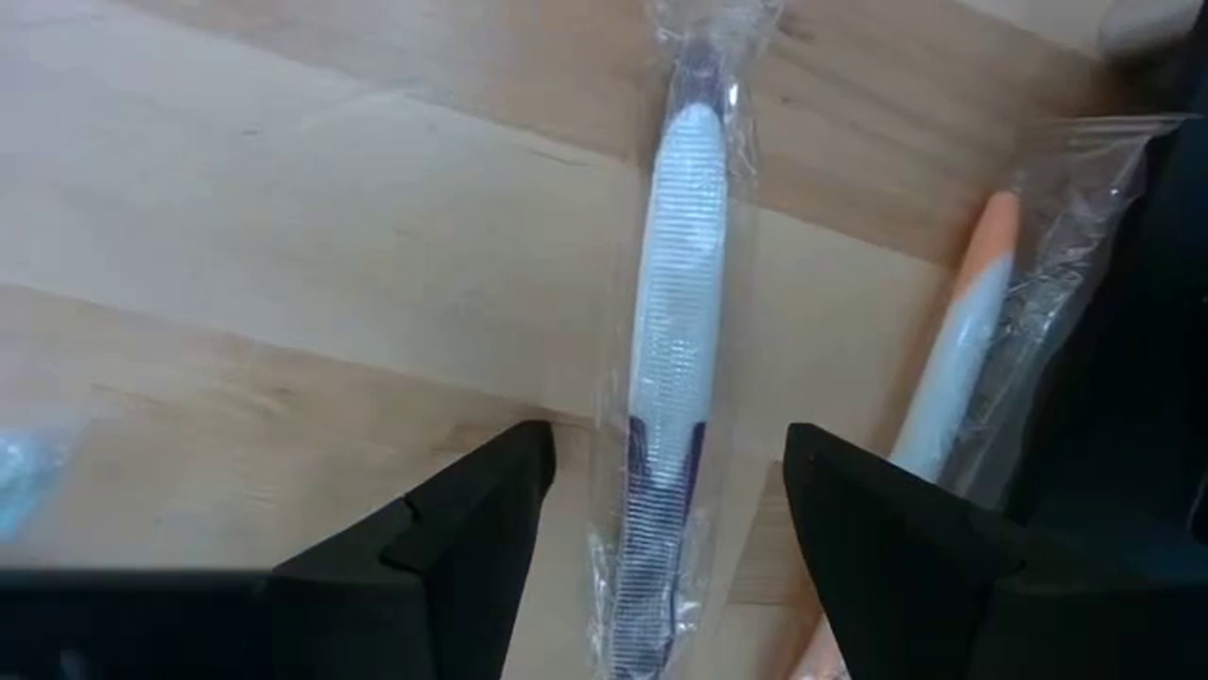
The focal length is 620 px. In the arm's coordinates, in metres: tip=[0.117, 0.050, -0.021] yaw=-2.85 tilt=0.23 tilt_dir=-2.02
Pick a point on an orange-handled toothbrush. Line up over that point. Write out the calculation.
Orange-handled toothbrush: at (963, 340)
Spot straight below the gripper: (663, 447)
Gap right in the image ≈ 0.050 m
Gap up in the image ≈ 0.020 m
Image right, in the arm's axes = (cos(yaw), sin(yaw)) = (cos(-2.85), sin(-2.85)) = (-0.958, -0.287)
Image up, in the arm's axes = (-sin(yaw), cos(yaw)) = (0.287, -0.958)
Move = gap right × image right + gap up × image up = 0.050 × (-0.958, -0.287) + 0.020 × (0.287, -0.958) = (-0.042, -0.034) m
New position = tip + move = (0.117, 0.050) + (-0.042, -0.034) = (0.075, 0.016) m
Distance to move = √((-0.042)² + (-0.034)²) = 0.054 m
Lined up to begin with (within 0.02 m)? 0.054 ≥ 0.02, so no
